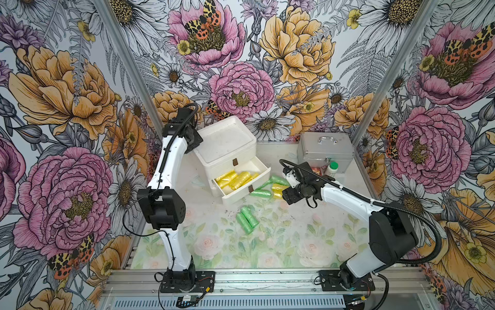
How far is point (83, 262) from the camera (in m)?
0.651
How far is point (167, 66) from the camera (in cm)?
91.4
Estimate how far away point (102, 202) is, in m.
0.740
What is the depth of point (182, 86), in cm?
98.5
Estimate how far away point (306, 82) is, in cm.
97.8
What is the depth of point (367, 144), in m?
1.144
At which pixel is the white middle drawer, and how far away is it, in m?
(228, 186), 0.919 m
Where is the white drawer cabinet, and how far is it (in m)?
(231, 144), 0.894 m
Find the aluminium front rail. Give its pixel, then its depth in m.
(294, 283), 0.767 m
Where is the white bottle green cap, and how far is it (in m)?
(332, 168), 1.000 m
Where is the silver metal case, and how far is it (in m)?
(313, 152), 1.002 m
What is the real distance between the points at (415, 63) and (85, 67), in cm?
125.2
